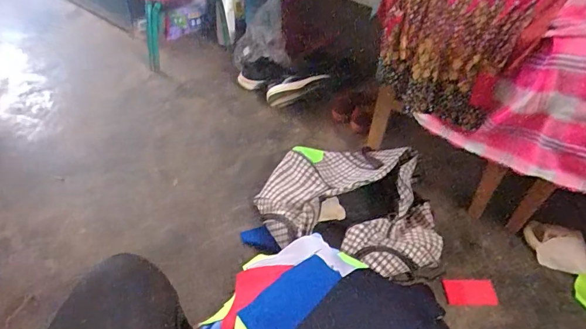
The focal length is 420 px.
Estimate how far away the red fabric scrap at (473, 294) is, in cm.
101.8
